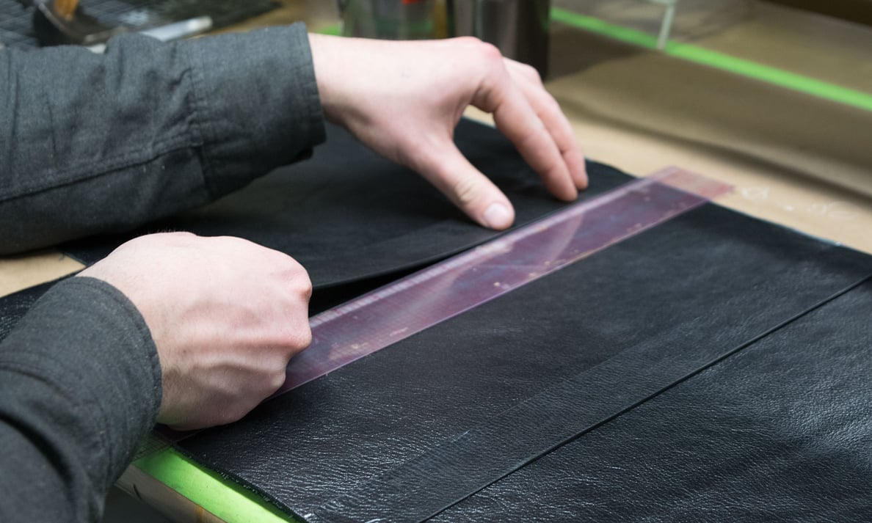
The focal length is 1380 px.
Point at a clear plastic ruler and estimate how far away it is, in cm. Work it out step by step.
Position in the image: (485, 276)
Edges: (136, 455), (716, 180)
Span in the image = sqrt((716 - 136)^2 + (455 - 180)^2) = 642 px
Physical span ≈ 38.0 cm
Distance from the camera = focal length * physical span / span in the image = 1380 * 38.0 / 642 = 81.7 cm
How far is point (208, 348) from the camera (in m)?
0.67
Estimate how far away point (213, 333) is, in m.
0.68
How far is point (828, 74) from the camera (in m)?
1.04
